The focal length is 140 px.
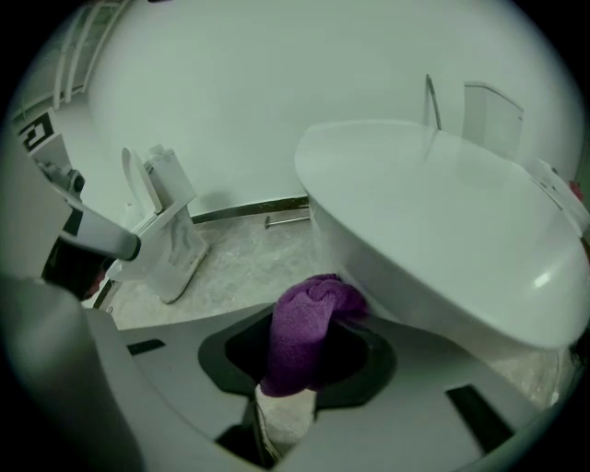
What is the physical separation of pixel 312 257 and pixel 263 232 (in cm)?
41.3

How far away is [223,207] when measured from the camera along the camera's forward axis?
1154mm

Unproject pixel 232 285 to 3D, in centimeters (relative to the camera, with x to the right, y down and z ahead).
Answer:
(-32.5, 24.7, 65.4)

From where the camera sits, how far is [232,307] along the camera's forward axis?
0.559 meters

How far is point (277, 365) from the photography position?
71mm

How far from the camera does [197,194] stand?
1099 mm

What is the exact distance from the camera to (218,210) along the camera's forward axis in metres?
1.181

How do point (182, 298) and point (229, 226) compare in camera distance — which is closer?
point (182, 298)

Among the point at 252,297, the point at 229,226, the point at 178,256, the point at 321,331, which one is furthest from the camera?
the point at 229,226

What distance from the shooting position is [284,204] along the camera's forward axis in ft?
3.412

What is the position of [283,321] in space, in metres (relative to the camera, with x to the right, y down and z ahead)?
(-0.009, 0.054, 0.082)

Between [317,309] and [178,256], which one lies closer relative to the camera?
[317,309]

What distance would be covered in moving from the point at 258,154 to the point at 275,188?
0.258m

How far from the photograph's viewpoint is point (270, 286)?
0.610 m

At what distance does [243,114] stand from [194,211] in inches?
41.59

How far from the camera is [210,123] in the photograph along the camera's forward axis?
26.99 inches

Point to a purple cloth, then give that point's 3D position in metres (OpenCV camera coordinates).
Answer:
(309, 327), at (0.008, 0.055, 0.076)

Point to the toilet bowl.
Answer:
[406,277]

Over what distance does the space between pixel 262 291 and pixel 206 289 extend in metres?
0.350
